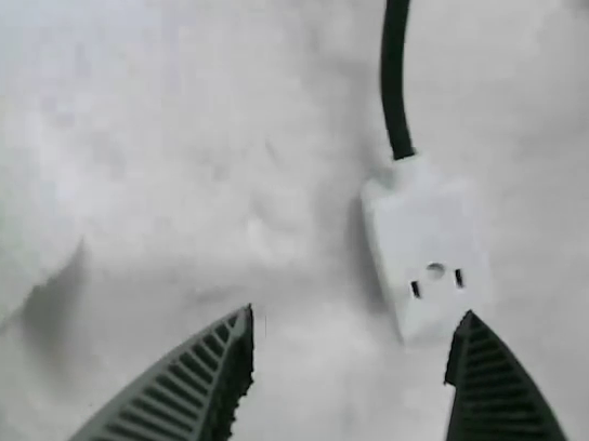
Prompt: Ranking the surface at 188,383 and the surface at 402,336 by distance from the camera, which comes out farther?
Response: The surface at 402,336.

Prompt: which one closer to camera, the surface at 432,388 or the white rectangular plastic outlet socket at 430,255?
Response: The white rectangular plastic outlet socket at 430,255.

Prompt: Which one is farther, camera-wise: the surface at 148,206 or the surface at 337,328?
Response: The surface at 337,328.

